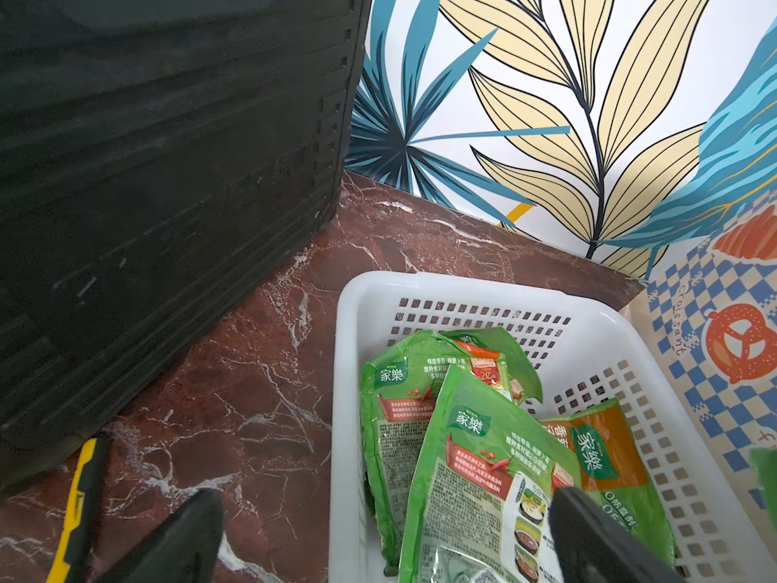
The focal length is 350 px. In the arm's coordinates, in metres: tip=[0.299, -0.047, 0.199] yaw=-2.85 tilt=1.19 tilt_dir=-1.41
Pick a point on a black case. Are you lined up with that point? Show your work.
Black case: at (121, 142)
Spot straight below the gripper: (330, 548)
Gap right in the picture ≈ -0.123 m
Gap up in the picture ≈ 0.131 m
Picture right, in the arm's axes = (cos(yaw), sin(yaw)) = (cos(-2.85), sin(-2.85)) = (-0.958, -0.287)
Picture up, in the arm's axes = (-sin(yaw), cos(yaw)) = (0.287, -0.958)
Move = gap right × picture right + gap up × picture up = -0.123 × (-0.958, -0.287) + 0.131 × (0.287, -0.958) = (0.155, -0.090) m
Goal = tip + move = (0.299, -0.047) + (0.155, -0.090) = (0.454, -0.137) m
Distance to move = √(0.155² + (-0.090)²) = 0.179 m
Lined up (within 0.02 m)? 0.179 ≥ 0.02, so no
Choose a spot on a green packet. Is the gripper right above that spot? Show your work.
Green packet: at (480, 565)
Spot straight below the gripper: (330, 548)
Gap right in the picture ≈ 0.086 m
Gap up in the picture ≈ -0.002 m
Picture right, in the arm's axes = (cos(yaw), sin(yaw)) = (cos(-2.85), sin(-2.85)) = (-0.958, -0.287)
Picture up, in the arm's axes = (-sin(yaw), cos(yaw)) = (0.287, -0.958)
Move = gap right × picture right + gap up × picture up = 0.086 × (-0.958, -0.287) + (-0.002) × (0.287, -0.958) = (-0.083, -0.023) m
Goal = tip + move = (0.299, -0.047) + (-0.083, -0.023) = (0.216, -0.070) m
Distance to move = √((-0.083)² + (-0.023)²) = 0.086 m
Lined up (within 0.02 m)? 0.086 ≥ 0.02, so no
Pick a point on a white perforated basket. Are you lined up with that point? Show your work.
White perforated basket: at (589, 355)
Spot straight below the gripper: (330, 548)
Gap right in the picture ≈ 0.229 m
Gap up in the picture ≈ 0.151 m
Picture right, in the arm's axes = (cos(yaw), sin(yaw)) = (cos(-2.85), sin(-2.85)) = (-0.958, -0.287)
Picture up, in the arm's axes = (-sin(yaw), cos(yaw)) = (0.287, -0.958)
Move = gap right × picture right + gap up × picture up = 0.229 × (-0.958, -0.287) + 0.151 × (0.287, -0.958) = (-0.176, -0.210) m
Goal = tip + move = (0.299, -0.047) + (-0.176, -0.210) = (0.123, -0.257) m
Distance to move = √((-0.176)² + (-0.210)²) = 0.274 m
Lined up (within 0.02 m)? 0.274 ≥ 0.02, so no
